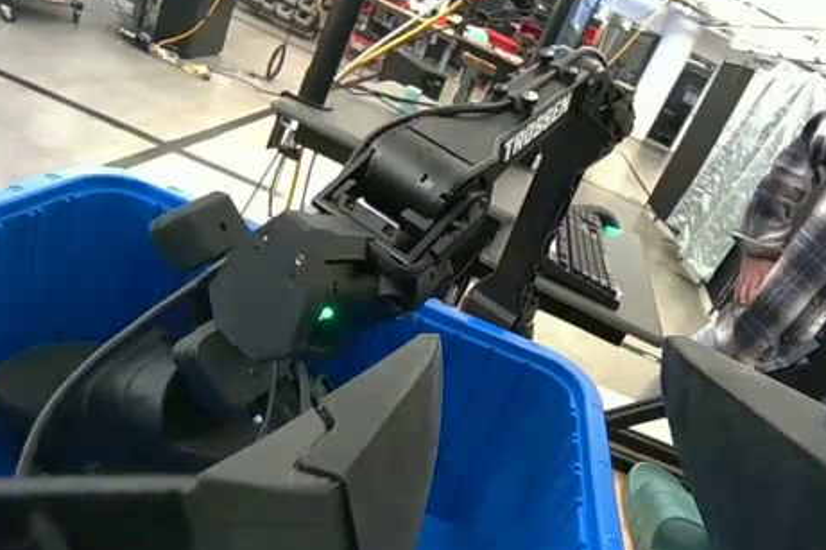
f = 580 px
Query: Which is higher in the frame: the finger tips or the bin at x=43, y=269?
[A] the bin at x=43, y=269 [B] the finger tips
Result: [A]
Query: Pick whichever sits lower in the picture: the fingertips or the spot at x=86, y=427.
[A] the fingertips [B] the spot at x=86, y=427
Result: [B]
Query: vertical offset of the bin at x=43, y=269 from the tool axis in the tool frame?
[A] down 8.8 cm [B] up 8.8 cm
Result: [A]
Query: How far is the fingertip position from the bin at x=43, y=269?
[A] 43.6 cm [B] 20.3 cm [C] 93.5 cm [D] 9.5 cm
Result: [A]
